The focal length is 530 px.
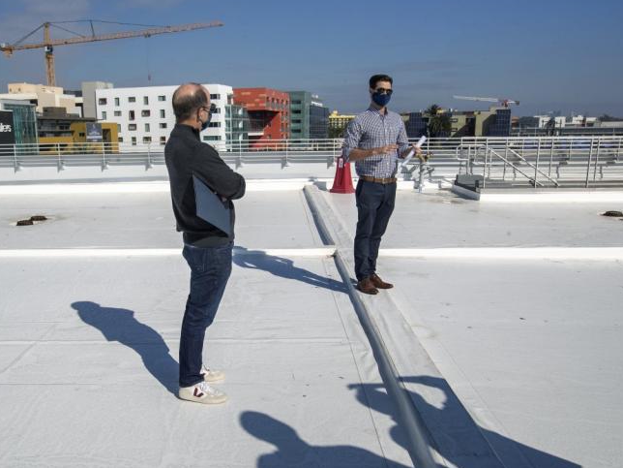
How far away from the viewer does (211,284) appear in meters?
2.35

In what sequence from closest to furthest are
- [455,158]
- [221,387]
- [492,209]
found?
[221,387], [492,209], [455,158]

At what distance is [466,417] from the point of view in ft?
7.23

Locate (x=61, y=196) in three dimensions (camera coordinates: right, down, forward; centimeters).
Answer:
(-503, -76, 1046)

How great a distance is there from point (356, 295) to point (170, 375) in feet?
5.40

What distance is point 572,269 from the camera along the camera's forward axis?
481cm

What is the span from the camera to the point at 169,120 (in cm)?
7957

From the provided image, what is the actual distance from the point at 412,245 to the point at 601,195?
5.32 meters

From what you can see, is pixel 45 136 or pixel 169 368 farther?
pixel 45 136

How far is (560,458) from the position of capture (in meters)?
2.01

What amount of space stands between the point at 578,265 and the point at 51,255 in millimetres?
5076

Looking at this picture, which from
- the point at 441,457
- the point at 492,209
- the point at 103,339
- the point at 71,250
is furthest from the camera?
the point at 492,209

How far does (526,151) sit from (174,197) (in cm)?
1129

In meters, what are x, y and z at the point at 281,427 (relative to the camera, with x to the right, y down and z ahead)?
(-0.13, 0.82, 2.20)

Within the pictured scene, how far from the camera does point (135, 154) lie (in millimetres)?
23720

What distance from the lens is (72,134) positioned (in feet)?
207

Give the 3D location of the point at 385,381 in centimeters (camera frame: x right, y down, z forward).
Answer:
(37, 74, 265)

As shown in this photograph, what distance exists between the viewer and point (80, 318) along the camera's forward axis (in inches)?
139

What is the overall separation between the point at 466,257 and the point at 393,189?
5.28 ft

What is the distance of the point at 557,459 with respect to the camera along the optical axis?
200 centimetres

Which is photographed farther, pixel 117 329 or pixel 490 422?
pixel 117 329

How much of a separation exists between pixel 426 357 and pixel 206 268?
1269 millimetres

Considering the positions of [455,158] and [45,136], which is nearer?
[455,158]
